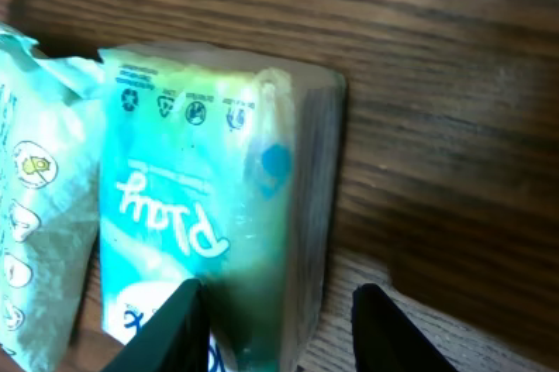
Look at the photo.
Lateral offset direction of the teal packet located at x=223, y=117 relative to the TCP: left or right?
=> Left
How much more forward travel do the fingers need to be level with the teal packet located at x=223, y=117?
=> ~0.6 cm
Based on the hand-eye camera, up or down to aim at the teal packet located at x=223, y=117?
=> Up
